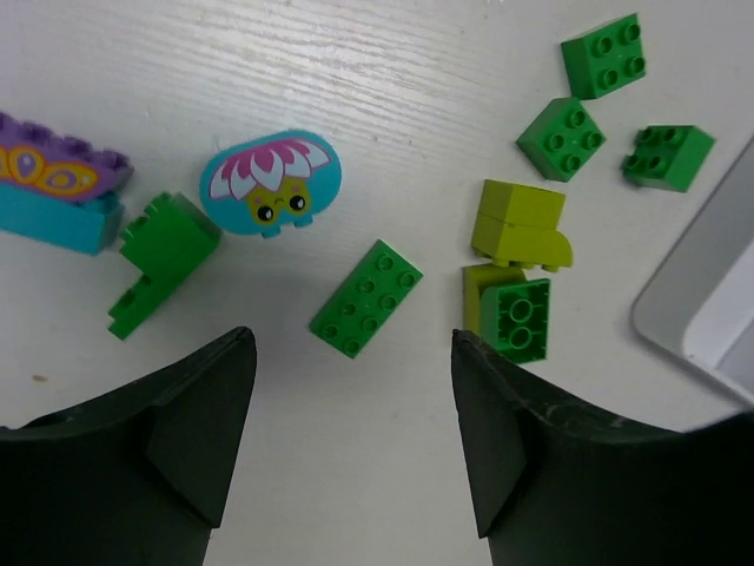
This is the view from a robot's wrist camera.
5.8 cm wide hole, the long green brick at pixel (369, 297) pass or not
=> yes
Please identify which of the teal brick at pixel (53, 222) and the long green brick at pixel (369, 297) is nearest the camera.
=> teal brick
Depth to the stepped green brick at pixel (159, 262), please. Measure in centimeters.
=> 20.4
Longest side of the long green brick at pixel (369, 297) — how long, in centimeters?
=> 6.4
